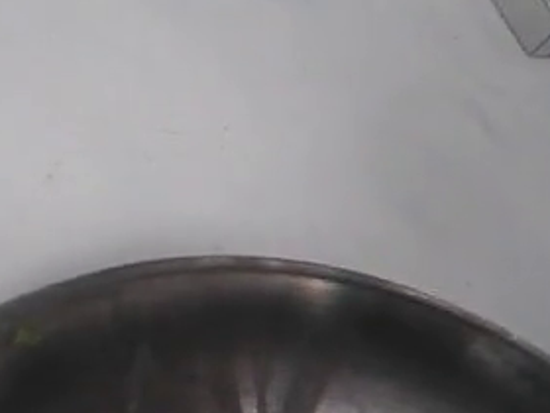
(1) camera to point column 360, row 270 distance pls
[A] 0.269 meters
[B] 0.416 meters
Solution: [A]
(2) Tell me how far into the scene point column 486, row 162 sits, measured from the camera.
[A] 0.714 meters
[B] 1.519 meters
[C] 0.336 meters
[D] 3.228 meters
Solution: [C]
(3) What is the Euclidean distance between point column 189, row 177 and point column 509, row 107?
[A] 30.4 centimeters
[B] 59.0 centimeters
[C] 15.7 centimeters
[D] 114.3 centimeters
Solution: [C]
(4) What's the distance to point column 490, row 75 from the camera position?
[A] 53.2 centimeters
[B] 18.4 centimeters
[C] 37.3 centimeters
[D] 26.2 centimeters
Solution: [C]
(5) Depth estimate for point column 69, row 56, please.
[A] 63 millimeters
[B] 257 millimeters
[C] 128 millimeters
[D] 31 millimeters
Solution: [B]
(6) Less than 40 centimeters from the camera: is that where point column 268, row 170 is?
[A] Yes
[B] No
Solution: [A]
